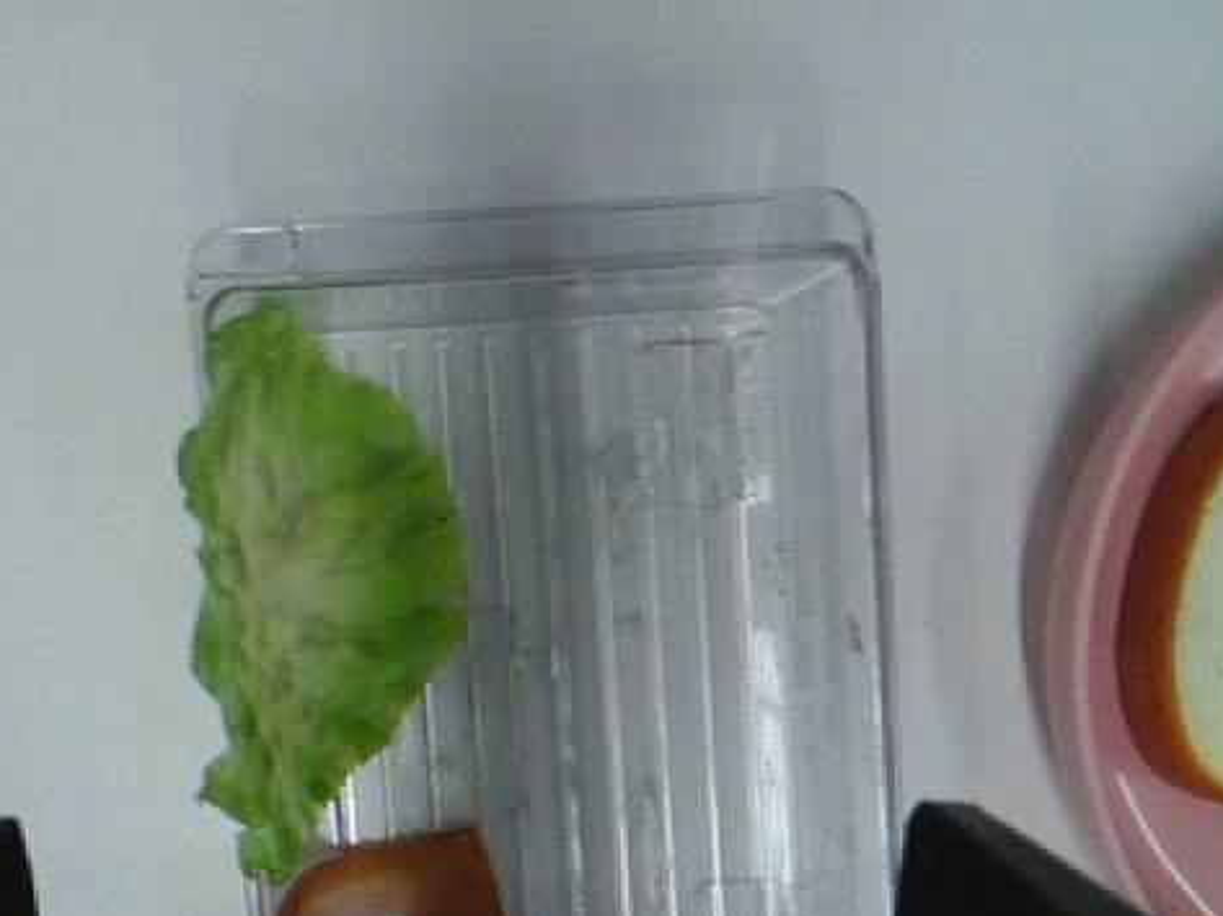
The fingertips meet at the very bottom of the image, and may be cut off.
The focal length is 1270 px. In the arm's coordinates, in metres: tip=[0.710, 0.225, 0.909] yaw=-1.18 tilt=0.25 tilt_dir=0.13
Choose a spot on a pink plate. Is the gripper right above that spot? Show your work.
Pink plate: at (1195, 860)
Where the gripper would land: (397, 609)
Offset right in the image ~ 0.193 m
Offset up in the image ~ -0.058 m
Image right, in the arm's axes = (cos(yaw), sin(yaw)) = (cos(-1.18), sin(-1.18)) = (0.381, -0.925)
Image up, in the arm's axes = (-sin(yaw), cos(yaw)) = (0.925, 0.381)
Move = offset right * image right + offset up * image up = 0.193 * (0.381, -0.925) + (-0.058) * (0.925, 0.381) = (0.020, -0.201) m
New position = tip + move = (0.710, 0.225) + (0.020, -0.201) = (0.730, 0.024) m
Distance to move = sqrt(0.020**2 + (-0.201)**2) = 0.202 m
Lined up (within 0.02 m)? 0.202 >= 0.02, so no
